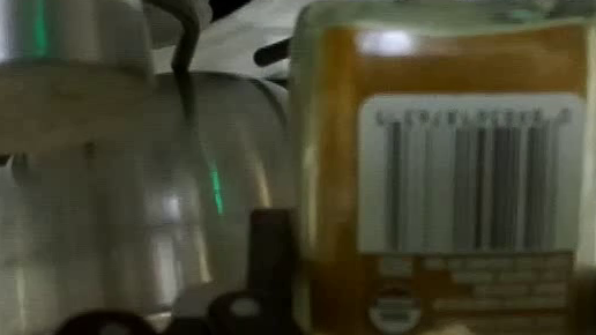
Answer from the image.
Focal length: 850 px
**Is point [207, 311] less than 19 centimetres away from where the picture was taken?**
yep

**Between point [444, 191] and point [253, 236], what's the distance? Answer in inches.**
1.4

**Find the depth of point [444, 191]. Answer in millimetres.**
136

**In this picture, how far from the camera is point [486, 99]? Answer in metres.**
0.134

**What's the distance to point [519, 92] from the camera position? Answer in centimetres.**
13.4

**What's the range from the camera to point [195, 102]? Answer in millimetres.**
290

